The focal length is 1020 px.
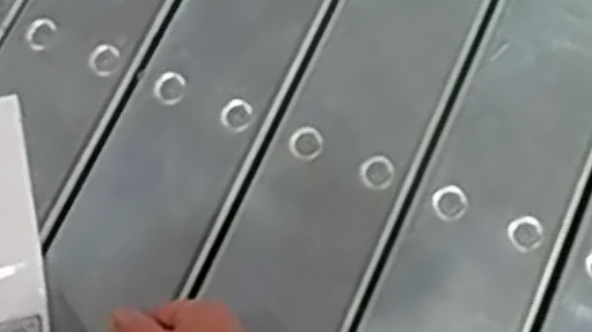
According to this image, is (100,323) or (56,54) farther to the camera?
(56,54)

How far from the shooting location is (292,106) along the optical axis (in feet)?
2.245

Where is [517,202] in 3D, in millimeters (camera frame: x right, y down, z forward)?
(141, 23, 665)

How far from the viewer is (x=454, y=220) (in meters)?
0.660

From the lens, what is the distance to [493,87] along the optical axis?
691 millimetres

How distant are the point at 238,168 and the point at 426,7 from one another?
17.4cm

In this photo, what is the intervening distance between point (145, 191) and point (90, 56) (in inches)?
4.19

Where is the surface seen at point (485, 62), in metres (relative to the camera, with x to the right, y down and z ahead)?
(0.127, -0.070, 0.696)

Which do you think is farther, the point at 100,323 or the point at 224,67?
the point at 224,67

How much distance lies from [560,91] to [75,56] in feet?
1.070

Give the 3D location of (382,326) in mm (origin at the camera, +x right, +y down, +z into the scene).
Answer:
(53, 99, 639)

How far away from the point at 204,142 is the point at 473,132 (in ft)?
0.581

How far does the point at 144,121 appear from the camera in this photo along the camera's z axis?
2.237ft

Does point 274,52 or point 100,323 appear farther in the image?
point 274,52

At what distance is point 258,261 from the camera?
2.148ft

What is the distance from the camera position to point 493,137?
0.679 m

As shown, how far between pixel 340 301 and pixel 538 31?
23.0 cm

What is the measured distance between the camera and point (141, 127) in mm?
680

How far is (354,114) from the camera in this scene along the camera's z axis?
686mm

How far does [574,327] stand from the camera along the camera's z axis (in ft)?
2.112

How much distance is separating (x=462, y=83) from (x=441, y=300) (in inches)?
5.85
